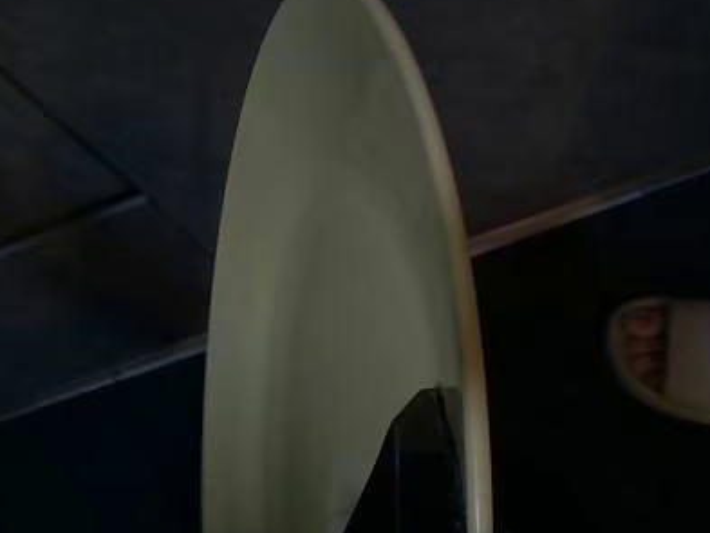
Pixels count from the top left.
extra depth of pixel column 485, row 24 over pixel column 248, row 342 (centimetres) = 14.5
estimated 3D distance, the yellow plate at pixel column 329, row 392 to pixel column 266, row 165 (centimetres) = 6.2
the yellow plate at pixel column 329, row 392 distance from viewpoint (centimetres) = 18.4
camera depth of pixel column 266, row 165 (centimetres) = 19.3
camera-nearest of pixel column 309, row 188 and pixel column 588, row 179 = pixel column 309, row 188
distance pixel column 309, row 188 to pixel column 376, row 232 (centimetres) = 3.8
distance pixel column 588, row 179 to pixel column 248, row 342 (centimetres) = 41.7
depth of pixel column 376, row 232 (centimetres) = 14.9
